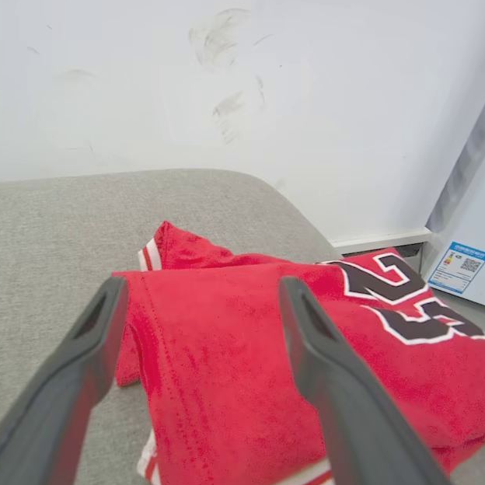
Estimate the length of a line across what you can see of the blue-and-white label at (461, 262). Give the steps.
Physical size: about 10.4 cm
Edge pixels: (445, 289), (471, 248)
Apparent size = sqrt((471 - 445)^2 + (289 - 248)^2) = 49 px
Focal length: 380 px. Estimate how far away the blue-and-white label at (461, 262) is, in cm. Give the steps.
Depth = focal length * physical size / apparent size = 380 * 10.4 / 49 = 80.7 cm
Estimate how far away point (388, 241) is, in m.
0.843
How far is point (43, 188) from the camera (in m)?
0.379
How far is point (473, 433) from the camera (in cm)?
17.5
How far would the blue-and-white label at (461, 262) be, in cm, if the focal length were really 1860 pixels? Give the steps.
Depth = focal length * physical size / apparent size = 1860 * 10.4 / 49 = 394.8 cm
